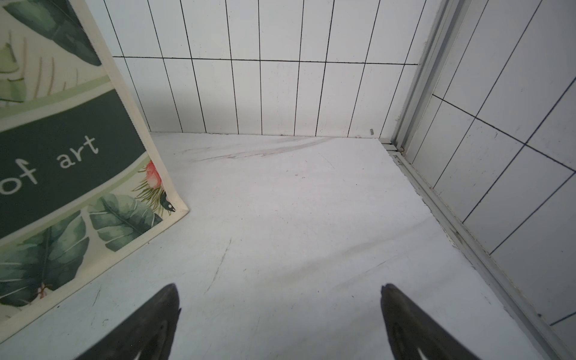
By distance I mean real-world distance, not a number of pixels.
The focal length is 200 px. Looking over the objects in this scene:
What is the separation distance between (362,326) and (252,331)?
9.5 cm

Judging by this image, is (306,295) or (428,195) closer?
(306,295)

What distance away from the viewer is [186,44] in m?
0.385

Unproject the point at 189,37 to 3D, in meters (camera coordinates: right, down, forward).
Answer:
(-0.173, -0.249, 0.379)

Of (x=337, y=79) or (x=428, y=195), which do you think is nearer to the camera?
(x=428, y=195)

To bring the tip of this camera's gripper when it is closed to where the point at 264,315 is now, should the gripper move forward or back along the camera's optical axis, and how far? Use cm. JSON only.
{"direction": "forward", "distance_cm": 8.4}

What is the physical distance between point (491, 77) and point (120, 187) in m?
0.475

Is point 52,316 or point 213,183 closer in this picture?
point 52,316

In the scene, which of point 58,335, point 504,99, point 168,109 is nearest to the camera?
point 58,335

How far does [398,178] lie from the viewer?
344mm

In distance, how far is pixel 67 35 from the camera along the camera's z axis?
0.144m

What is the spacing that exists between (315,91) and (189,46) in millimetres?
259

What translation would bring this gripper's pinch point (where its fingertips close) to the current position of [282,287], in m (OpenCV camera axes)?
(0.001, 0.049, 0.104)

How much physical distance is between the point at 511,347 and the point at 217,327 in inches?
9.60

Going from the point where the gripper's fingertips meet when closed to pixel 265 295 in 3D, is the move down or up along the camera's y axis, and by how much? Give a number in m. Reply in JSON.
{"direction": "down", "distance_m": 0.052}

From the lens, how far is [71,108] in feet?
0.489

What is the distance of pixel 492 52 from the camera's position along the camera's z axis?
279 millimetres

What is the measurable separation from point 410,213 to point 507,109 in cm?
16.9

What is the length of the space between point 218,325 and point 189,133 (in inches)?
15.04

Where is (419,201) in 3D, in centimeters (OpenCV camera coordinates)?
(20.7, 3.0, 30.1)

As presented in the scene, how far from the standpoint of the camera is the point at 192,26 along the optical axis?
1.212 ft

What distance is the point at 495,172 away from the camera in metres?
0.269

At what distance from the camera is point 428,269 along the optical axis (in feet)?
0.711

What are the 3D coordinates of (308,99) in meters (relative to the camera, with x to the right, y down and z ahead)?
(0.059, -0.161, 0.437)

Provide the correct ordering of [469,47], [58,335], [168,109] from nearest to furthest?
[58,335] < [469,47] < [168,109]

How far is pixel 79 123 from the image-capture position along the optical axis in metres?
0.156

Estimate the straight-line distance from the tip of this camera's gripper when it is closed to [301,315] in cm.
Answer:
10.7
